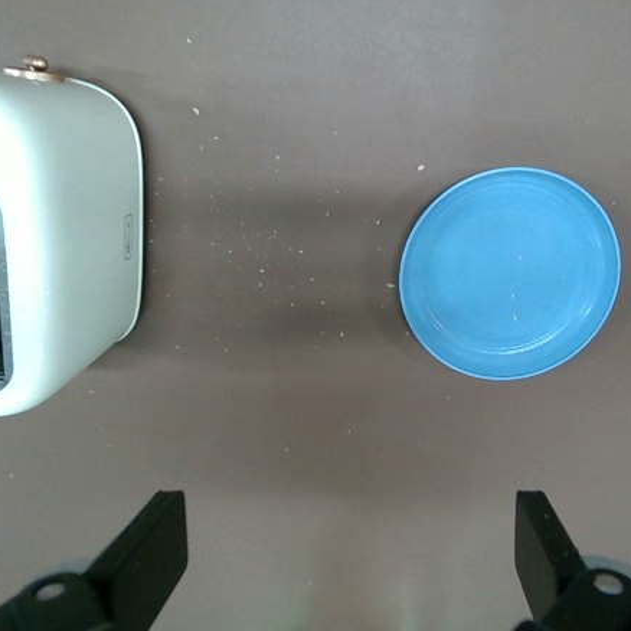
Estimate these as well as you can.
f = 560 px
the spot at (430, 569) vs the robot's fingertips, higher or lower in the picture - lower
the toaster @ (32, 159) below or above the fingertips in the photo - above
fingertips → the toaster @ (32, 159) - 30 cm
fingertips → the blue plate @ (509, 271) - 38 cm
